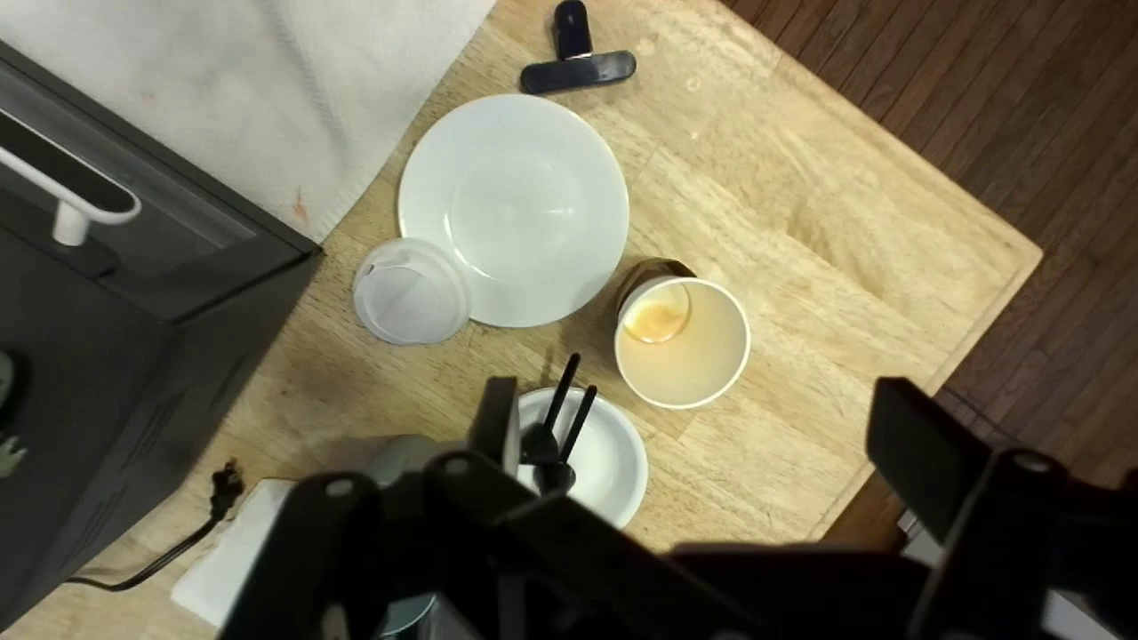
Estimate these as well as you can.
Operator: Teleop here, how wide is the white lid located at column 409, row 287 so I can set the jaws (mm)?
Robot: 85 mm, roughly.
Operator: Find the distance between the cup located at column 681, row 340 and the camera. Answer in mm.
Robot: Looks like 510 mm.
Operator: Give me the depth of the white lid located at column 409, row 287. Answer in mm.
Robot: It's 479 mm away.
